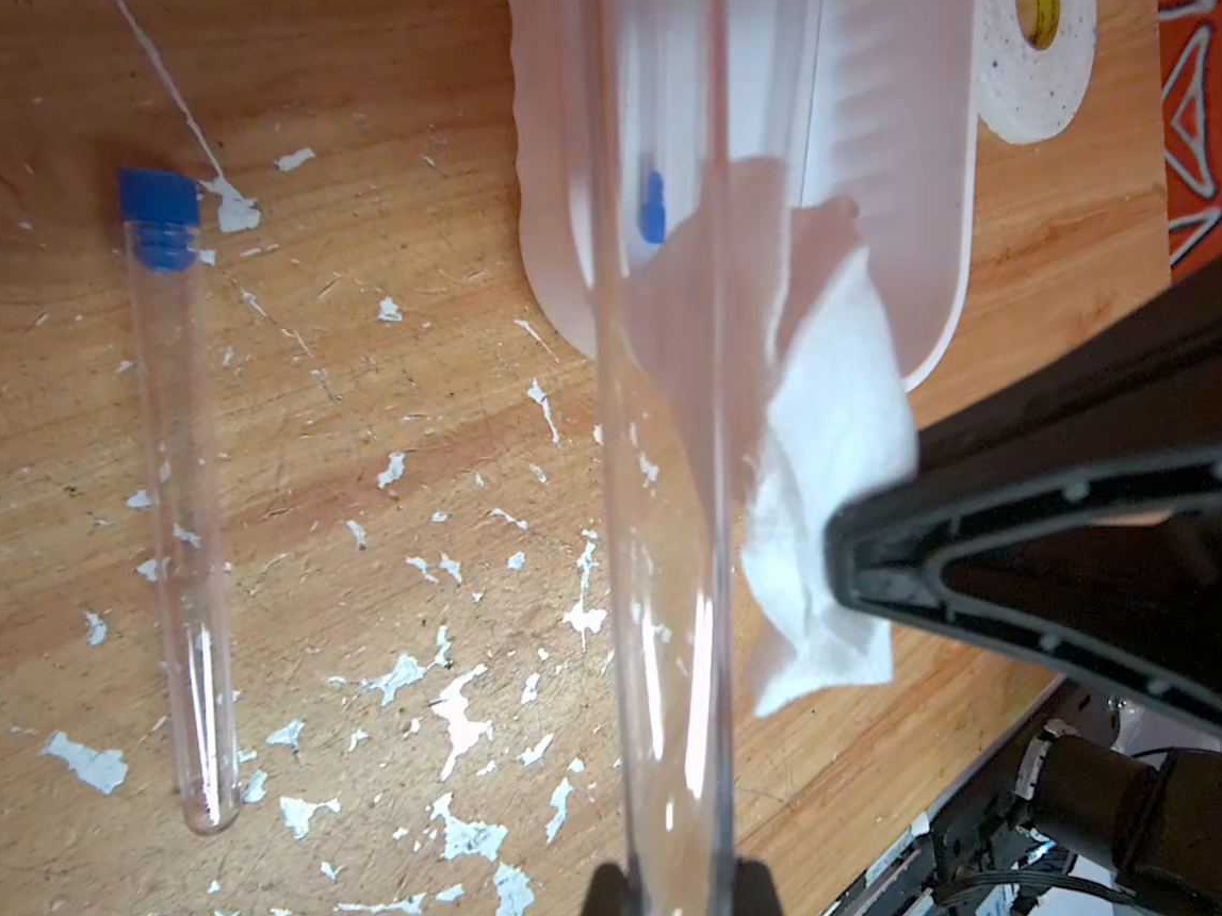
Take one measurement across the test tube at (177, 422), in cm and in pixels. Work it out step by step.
Real size ≈ 16.2 cm
Edge pixels: (157, 172), (212, 832)
Size in the image = √((212 - 157)² + (832 - 172)²) = 662 px
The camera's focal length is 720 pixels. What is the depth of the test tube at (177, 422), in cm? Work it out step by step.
Distance from the camera = focal length · real size / size in the image = 720 · 16.2 / 662 = 17.6 cm
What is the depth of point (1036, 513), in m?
0.097
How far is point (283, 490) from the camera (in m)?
0.204
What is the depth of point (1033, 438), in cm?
9.5
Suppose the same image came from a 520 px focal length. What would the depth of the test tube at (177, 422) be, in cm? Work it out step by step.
Distance from the camera = focal length · real size / size in the image = 520 · 16.2 / 662 = 12.7 cm
